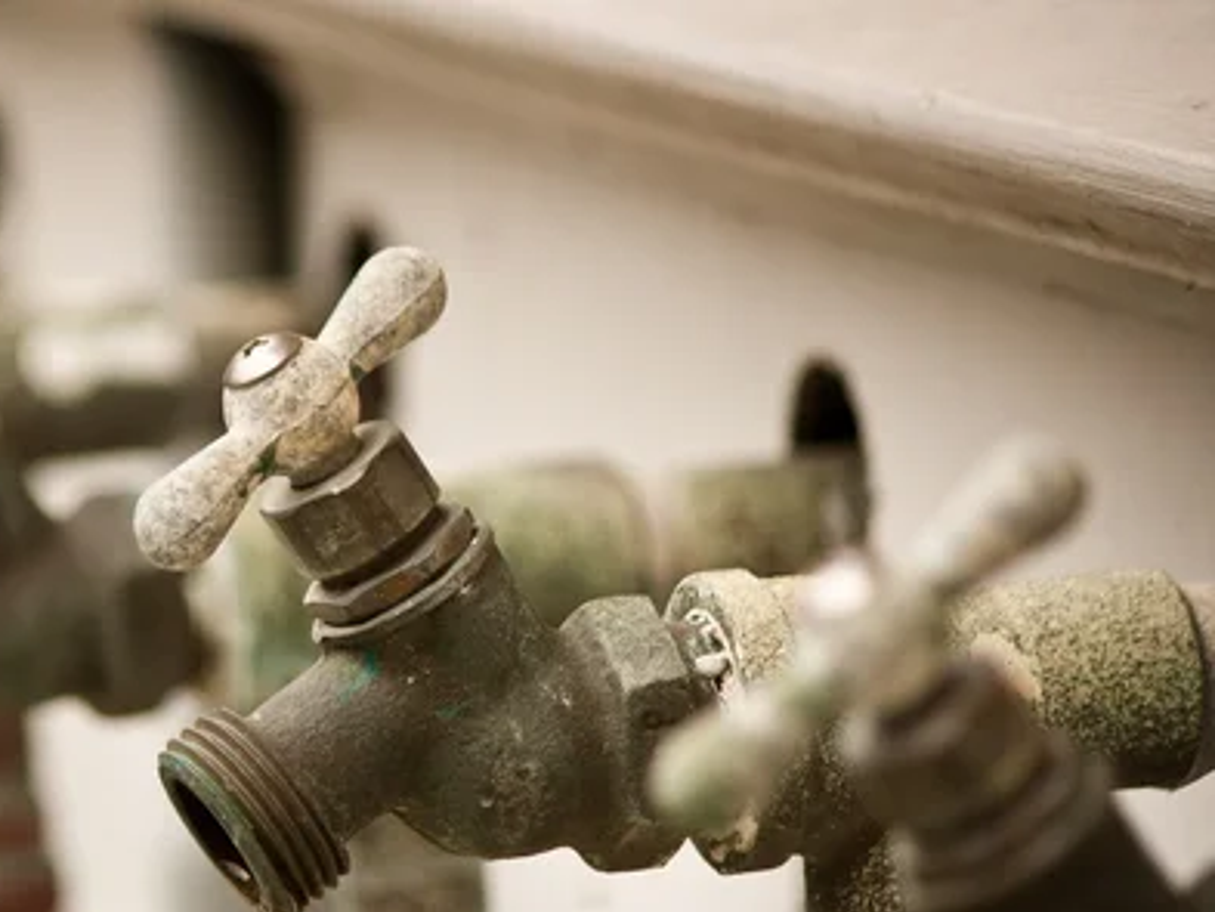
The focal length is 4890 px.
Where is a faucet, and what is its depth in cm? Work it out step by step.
Location: (397, 644)
Edge pixels: (261, 341), (496, 854)
Size in pixels = √((496 - 261)² + (854 - 341)²) = 564 px
Physical size ≈ 6.9 cm
Depth = focal length · physical size / size in pixels = 4890 · 6.9 / 564 = 59.8 cm
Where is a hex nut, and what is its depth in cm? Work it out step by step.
Location: (635, 715)
Edge pixels: (626, 598), (641, 867)
Size in pixels = √((641 - 626)² + (867 - 598)²) = 269 px
Physical size ≈ 3.3 cm
Depth = focal length · physical size / size in pixels = 4890 · 3.3 / 269 = 60.0 cm
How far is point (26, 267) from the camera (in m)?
1.060
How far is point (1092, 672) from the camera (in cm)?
59.0
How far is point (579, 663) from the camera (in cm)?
60.1
